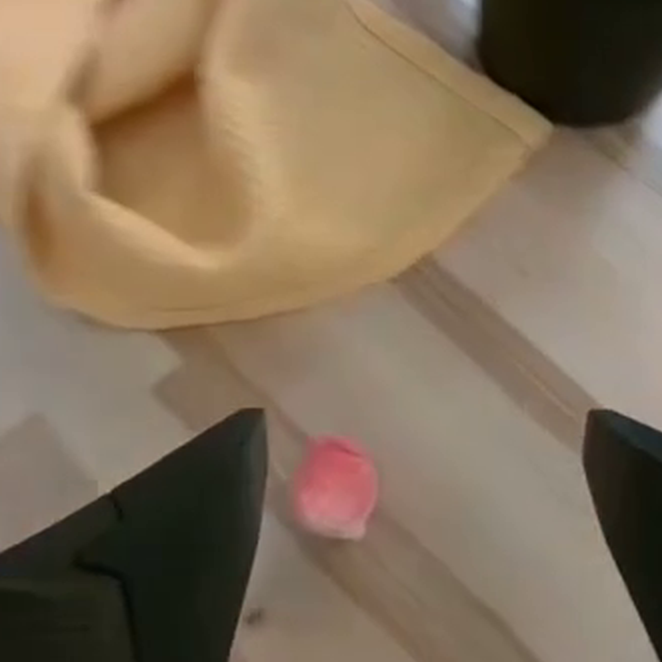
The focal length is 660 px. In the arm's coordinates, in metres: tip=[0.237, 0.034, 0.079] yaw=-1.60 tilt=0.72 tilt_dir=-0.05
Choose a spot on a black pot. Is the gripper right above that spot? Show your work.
Black pot: at (607, 41)
Going straight down, the gripper lands at: (408, 499)
Gap right in the image ~ 0.062 m
Gap up in the image ~ 0.136 m
Image right, in the arm's axes = (cos(yaw), sin(yaw)) = (cos(-1.60), sin(-1.60)) = (-0.029, -1.000)
Image up, in the arm's axes = (-sin(yaw), cos(yaw)) = (1.000, -0.029)
Move = gap right * image right + gap up * image up = 0.062 * (-0.029, -1.000) + 0.136 * (1.000, -0.029) = (0.134, -0.066) m
Goal = tip + move = (0.237, 0.034) + (0.134, -0.066) = (0.371, -0.032) m
Distance to move = sqrt(0.134**2 + (-0.066)**2) = 0.149 m
Lined up (within 0.02 m)? 0.149 >= 0.02, so no
